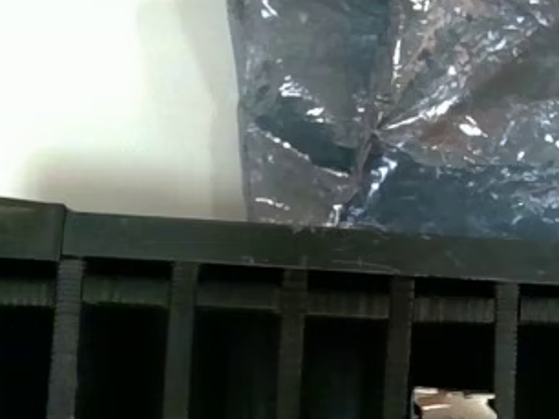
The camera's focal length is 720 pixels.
Depth reading at the surface at (523, 224)?
A. 34.4 cm
B. 61.5 cm
C. 19.3 cm
A

Looking at this photo, what's the depth of the surface at (426, 83)?
A. 13.5 cm
B. 33.3 cm
C. 21.2 cm
D. 52.3 cm
B

Pick the farther one: the surface at (446, 258) or the surface at (242, 97).
A. the surface at (242, 97)
B. the surface at (446, 258)
A

What's the z-distance of the surface at (300, 79) from the camera?
A. 14.2 cm
B. 23.1 cm
C. 60.9 cm
D. 37.5 cm
D

distance from camera to the surface at (395, 107)?
A. 9.4 cm
B. 33.1 cm
C. 17.7 cm
D. 62.0 cm
B

